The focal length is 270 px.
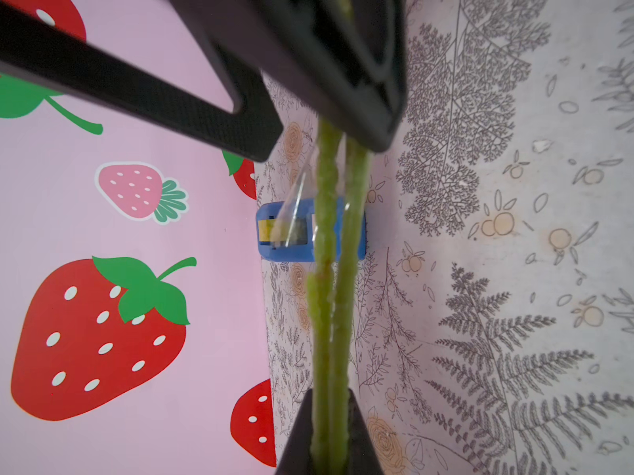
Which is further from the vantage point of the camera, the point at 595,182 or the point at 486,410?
the point at 486,410

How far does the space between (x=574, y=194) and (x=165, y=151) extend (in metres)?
0.402

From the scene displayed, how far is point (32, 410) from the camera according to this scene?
28.1cm

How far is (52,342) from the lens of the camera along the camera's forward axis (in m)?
0.294

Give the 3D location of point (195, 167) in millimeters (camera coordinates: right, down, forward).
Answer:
(-164, -89, 376)

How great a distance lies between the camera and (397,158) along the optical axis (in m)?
0.180

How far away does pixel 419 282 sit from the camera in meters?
0.175

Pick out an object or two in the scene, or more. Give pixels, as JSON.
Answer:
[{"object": "bouquet stems", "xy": [325, 312]}]

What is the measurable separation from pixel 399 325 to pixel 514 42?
0.546 ft

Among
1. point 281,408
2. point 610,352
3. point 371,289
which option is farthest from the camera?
point 281,408

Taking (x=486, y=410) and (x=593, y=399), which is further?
(x=486, y=410)

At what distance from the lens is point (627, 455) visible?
0.099 m

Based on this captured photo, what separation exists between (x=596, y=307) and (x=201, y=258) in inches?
15.30

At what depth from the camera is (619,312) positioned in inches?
3.89

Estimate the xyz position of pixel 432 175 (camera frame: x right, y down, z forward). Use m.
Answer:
(0.072, -0.036, 0.160)

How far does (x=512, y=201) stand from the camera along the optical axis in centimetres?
12.7

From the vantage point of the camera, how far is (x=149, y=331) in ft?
1.120

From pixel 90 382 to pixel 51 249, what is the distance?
143mm
